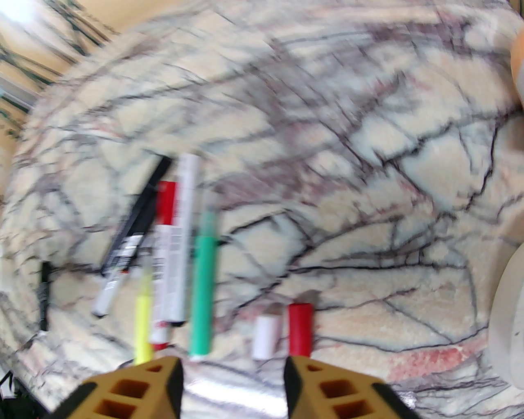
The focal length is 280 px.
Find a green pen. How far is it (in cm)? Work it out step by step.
Pixel: (206, 240)
Edge pixels: (194, 273), (215, 274)
Size in pixels = √((215 - 194)² + (274 - 273)²) = 21 px
True size ≈ 1.6 cm
Distance = focal length · true size / size in pixels = 280 · 1.6 / 21 = 21.3 cm
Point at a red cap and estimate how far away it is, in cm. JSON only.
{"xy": [166, 208], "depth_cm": 22.6}
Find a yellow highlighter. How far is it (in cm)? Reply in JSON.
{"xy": [144, 300], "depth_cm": 21.7}
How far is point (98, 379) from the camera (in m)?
0.060
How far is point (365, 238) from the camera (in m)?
0.170
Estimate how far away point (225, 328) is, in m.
0.196
